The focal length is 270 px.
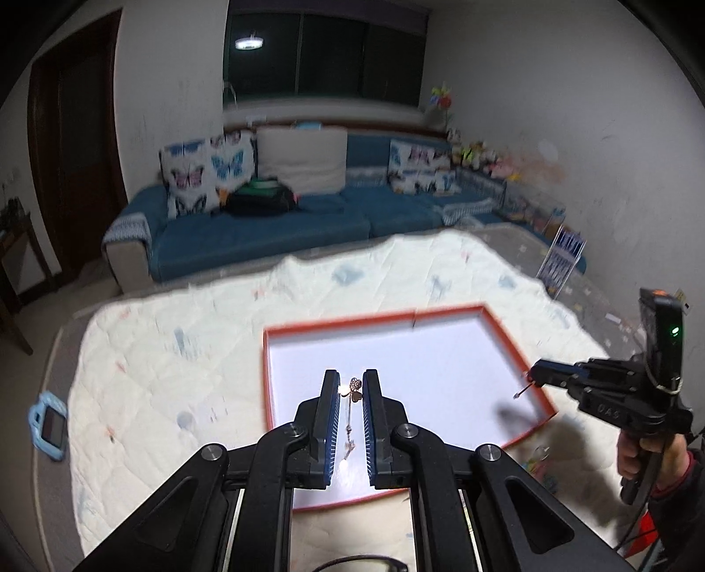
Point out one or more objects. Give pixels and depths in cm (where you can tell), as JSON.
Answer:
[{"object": "thin chain necklace", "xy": [356, 385]}, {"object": "orange-rimmed tray", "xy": [484, 313], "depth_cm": 35.8}, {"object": "sofa", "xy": [264, 219], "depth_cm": 129.6}]

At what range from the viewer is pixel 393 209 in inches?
60.49

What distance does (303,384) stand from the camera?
0.27 metres

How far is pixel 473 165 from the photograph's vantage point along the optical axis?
190.5cm

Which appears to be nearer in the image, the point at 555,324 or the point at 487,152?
the point at 555,324

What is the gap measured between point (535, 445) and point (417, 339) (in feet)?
0.67

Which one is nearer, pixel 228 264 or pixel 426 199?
pixel 228 264

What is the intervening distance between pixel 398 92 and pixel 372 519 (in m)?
3.25

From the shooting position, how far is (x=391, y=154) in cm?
184.1

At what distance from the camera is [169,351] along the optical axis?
0.924 feet

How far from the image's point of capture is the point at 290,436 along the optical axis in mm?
70

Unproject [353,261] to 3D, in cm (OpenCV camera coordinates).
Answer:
(0.0, -7.4, 44.8)

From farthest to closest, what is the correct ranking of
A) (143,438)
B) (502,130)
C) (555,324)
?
(502,130)
(555,324)
(143,438)

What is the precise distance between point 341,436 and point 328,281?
23.7 cm

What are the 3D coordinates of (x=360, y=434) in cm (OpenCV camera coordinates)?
(0.7, 12.3, 24.0)

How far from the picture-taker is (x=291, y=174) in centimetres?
155.8

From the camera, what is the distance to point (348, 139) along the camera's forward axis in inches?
65.70

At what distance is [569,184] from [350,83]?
2164 mm
